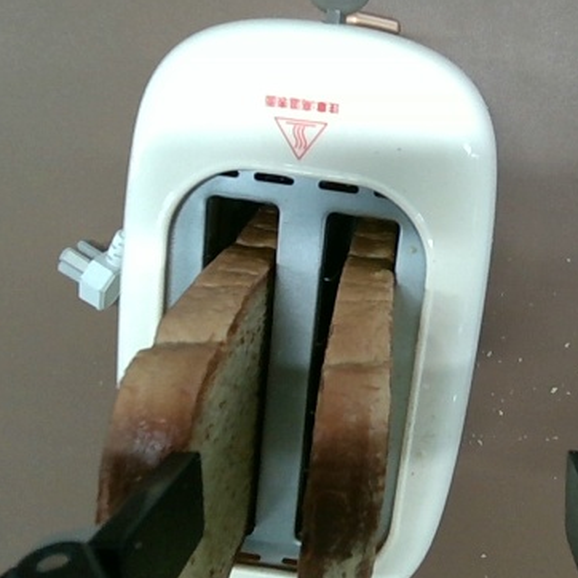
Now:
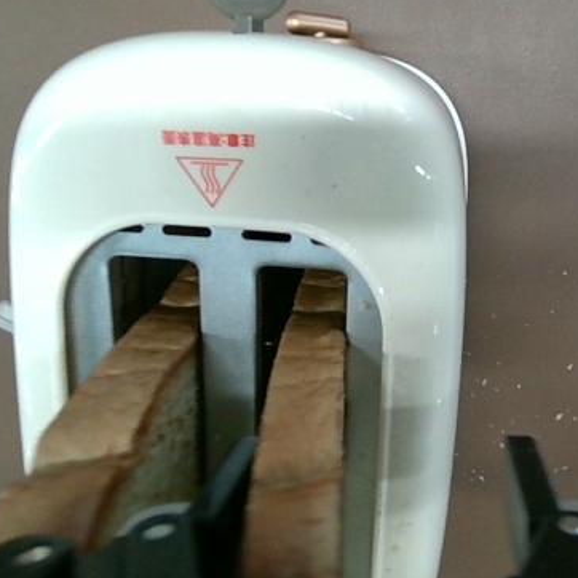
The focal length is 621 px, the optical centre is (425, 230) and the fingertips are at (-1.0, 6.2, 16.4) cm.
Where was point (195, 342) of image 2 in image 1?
[268, 272]
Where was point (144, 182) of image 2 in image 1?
[246, 136]
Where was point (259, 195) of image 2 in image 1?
[337, 152]
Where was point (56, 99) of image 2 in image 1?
[182, 64]
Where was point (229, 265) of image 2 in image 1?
[304, 209]
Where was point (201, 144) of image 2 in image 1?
[296, 108]
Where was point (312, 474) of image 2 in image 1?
[369, 362]
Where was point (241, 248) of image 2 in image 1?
[317, 196]
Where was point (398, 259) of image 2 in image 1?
[444, 212]
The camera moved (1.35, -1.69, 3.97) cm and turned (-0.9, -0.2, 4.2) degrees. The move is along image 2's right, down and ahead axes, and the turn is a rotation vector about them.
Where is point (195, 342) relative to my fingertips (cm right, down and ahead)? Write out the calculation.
Same point in image 1: (268, 272)
Lens distortion: small
With the camera's turn undone = (268, 272) rotated by (0.9, 0.2, -4.2) degrees = (274, 273)
Parallax in x = 274 - 195 = 79 px
Pixels from centre = 274 - 425 = -151 px
Depth = (focal length × move right - pixels from centre × move ahead) / parallax = (621 × 1.35 - (-151) × 3.97) / 79 = (838.35 - (-599.47)) / 79 = 1437.82 / 79 = 18.2 cm
Right of the camera = (x - centre x) × depth / focal length = (195 - 425) × 18.2 / 621 = -6.7 cm
Down from the camera = (y - centre y) × depth / focal length = (342 - 230) × 18.2 / 621 = 3.3 cm
From the fingertips = (right, down, depth) - fingertips = (-6.7, 3.3, 18.2) - (-1.0, 6.2, 16.4) = (-5.7, -2.9, 1.8) cm
Is that point where the fingertips would close? no
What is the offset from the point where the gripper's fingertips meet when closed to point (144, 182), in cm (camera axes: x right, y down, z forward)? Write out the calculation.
Same point in image 1: (246, 136)
Lens distortion: small
With the camera's turn undone = (246, 136) rotated by (0.9, 0.2, -4.2) degrees = (241, 139)
Parallax in x = 241 - 144 = 97 px
Pixels from centre = 241 - 425 = -184 px
Depth = (focal length × move right - pixels from centre × move ahead) / parallax = (621 × 1.35 - (-184) × 3.97) / 97 = (838.35 - (-730.48)) / 97 = 1568.83 / 97 = 16.2 cm
Right of the camera = (x - centre x) × depth / focal length = (144 - 425) × 16.2 / 621 = -7.3 cm
Down from the camera = (y - centre y) × depth / focal length = (182 - 230) × 16.2 / 621 = -1.3 cm
From the fingertips = (right, down, depth) - fingertips = (-7.3, -1.3, 16.2) - (-1.0, 6.2, 16.4) = (-6.3, -7.5, -0.2) cm
Is that point where the fingertips would close? no
